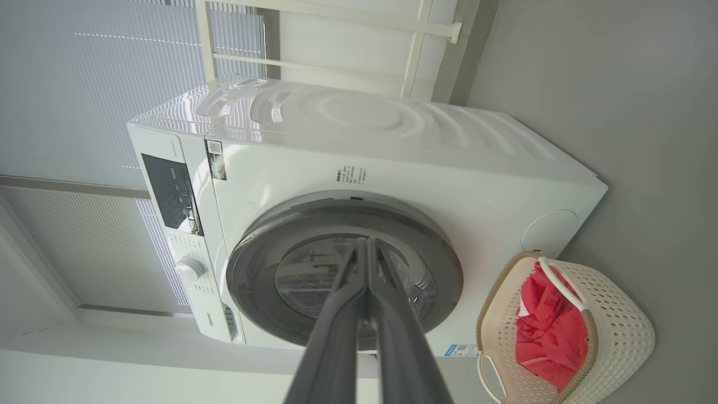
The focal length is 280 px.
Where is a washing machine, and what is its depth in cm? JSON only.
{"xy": [295, 169], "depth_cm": 45.1}
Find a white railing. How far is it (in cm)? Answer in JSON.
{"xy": [419, 26], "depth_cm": 111.4}
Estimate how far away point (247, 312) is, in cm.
59.1
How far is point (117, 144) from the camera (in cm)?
139.0
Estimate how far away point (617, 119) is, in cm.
49.5
